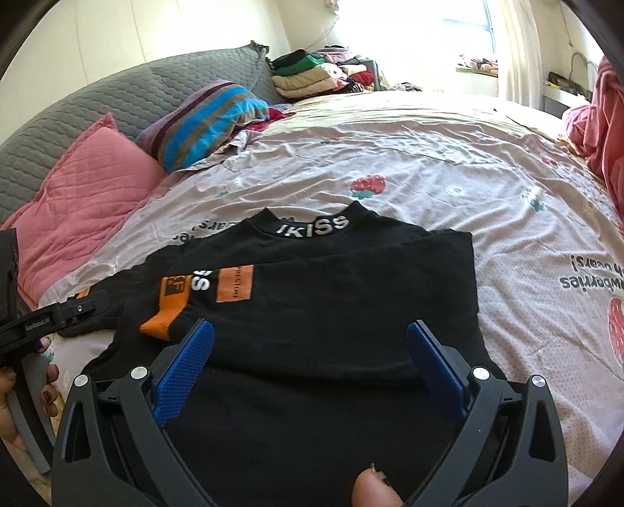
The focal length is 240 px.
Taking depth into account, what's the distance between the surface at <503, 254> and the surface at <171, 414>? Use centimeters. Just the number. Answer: 31.2
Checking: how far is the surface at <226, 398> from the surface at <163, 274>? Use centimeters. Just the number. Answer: 21.5
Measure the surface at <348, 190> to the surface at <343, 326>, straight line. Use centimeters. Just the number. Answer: 24.2
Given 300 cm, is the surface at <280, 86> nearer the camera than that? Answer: Yes
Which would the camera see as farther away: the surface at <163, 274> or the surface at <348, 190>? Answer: surface at <348, 190>
